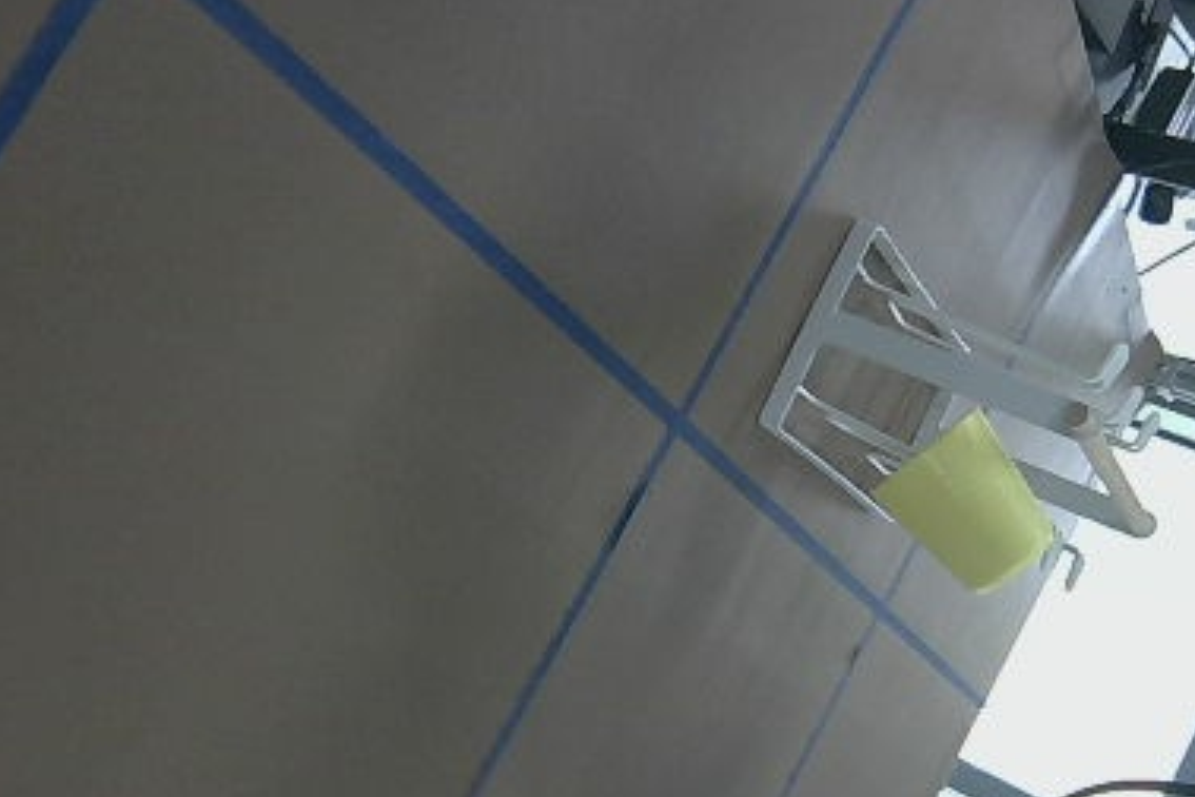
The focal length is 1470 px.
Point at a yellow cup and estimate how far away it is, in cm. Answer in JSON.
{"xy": [962, 498], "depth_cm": 77.4}
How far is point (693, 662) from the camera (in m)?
0.87
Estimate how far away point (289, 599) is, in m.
0.56
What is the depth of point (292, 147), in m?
0.48
